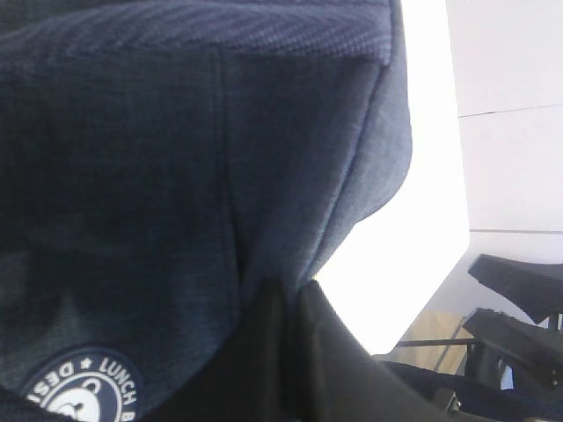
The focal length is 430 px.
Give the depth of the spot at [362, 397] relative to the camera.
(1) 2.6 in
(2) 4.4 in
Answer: (1)
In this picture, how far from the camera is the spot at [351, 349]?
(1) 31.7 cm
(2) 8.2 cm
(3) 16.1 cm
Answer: (2)
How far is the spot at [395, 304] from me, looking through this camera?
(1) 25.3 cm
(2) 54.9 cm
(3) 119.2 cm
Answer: (2)
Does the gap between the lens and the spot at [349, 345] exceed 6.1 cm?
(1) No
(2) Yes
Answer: (2)
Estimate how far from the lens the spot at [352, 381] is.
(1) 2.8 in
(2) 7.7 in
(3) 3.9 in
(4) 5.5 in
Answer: (1)
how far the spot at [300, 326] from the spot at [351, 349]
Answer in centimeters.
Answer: 1.6 cm
